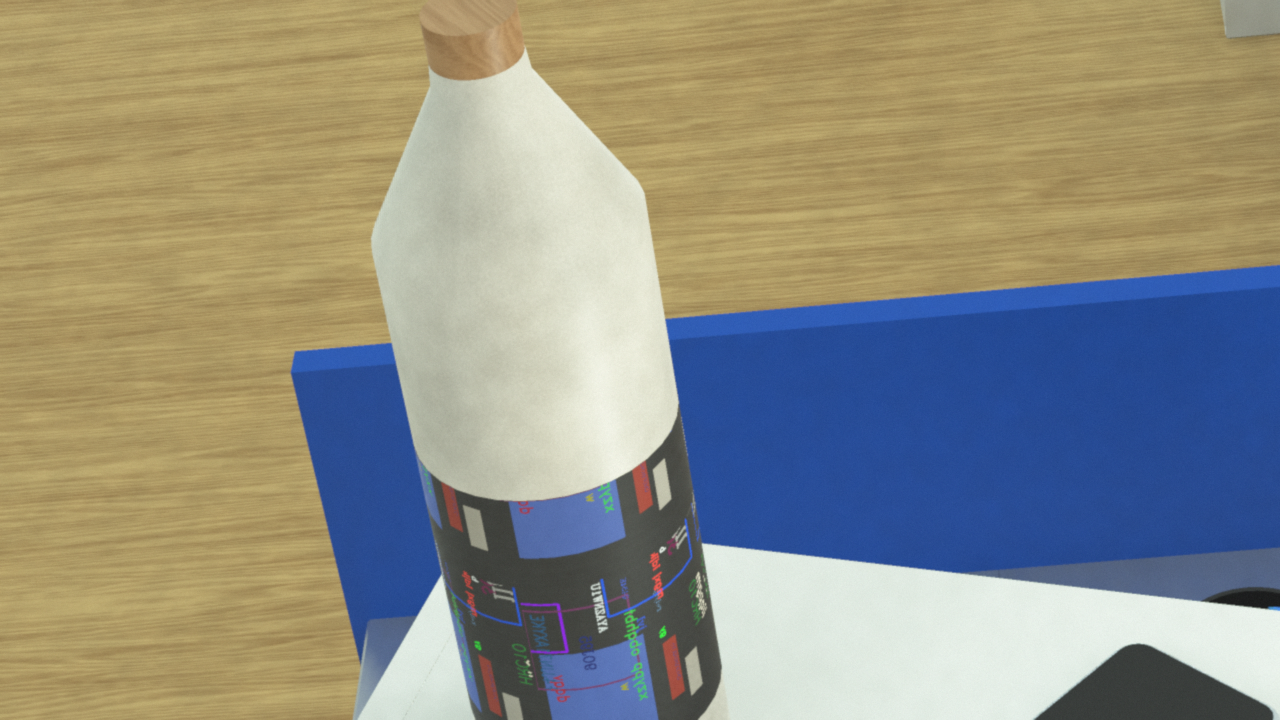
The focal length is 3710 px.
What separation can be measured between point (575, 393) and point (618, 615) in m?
0.092

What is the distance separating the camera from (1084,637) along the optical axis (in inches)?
52.26

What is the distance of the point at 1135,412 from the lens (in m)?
2.036

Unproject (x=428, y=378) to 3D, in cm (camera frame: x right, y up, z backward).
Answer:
(-6.7, -0.6, -116.8)

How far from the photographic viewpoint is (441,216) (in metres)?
1.137

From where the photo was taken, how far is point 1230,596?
74.77 inches

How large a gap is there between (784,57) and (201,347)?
759mm

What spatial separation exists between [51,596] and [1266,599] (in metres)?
1.868

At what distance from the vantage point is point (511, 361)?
1.149 m

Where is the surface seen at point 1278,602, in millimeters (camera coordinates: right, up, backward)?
(326, -124, -1897)

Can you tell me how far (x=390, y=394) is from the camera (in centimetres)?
205.0

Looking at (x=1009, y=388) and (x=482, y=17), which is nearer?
(x=482, y=17)

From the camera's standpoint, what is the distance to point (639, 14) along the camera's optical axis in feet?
13.997

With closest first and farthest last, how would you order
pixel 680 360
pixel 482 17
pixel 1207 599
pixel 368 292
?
1. pixel 482 17
2. pixel 1207 599
3. pixel 680 360
4. pixel 368 292

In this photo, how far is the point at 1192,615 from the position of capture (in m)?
1.329

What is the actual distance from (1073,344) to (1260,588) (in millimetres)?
187

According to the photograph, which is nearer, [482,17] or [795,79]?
[482,17]
